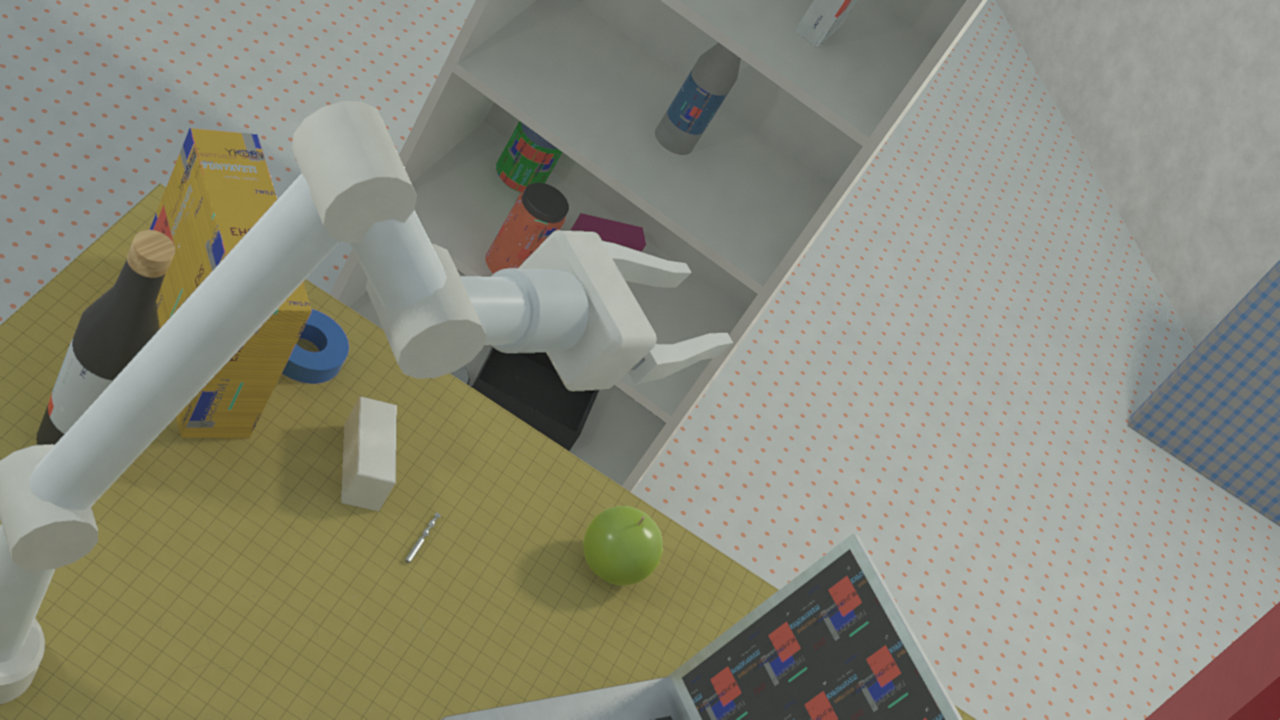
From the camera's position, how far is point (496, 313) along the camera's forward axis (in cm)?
119.1

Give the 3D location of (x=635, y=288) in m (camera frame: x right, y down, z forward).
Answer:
(-0.007, -0.108, 2.962)

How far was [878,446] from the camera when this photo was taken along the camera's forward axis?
135.87 inches

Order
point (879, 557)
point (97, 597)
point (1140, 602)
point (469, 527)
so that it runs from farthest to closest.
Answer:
point (1140, 602)
point (879, 557)
point (469, 527)
point (97, 597)

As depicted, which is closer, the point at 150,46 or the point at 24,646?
the point at 24,646

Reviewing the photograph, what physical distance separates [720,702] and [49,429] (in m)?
0.573

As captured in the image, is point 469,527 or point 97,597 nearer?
point 97,597

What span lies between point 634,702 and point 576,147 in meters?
1.194

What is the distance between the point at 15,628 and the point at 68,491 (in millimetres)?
151

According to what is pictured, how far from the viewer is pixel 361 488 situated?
1604 millimetres

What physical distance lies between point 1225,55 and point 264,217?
3358 millimetres

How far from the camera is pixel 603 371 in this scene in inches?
49.72

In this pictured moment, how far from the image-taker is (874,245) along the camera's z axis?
3.852 meters

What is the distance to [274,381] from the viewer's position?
5.147 feet

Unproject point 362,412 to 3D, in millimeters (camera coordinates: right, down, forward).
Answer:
(-232, 44, 1636)

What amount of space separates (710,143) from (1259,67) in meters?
1.731

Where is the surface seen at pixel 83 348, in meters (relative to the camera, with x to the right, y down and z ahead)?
(-0.407, -0.008, 1.433)

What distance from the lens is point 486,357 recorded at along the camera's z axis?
10.286 feet

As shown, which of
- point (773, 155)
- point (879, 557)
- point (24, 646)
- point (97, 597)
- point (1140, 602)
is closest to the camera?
point (24, 646)

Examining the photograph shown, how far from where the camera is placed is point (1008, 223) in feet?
13.526

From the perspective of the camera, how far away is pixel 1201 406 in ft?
12.277

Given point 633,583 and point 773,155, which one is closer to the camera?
point 633,583

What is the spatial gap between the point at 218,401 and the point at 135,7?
77.16 inches
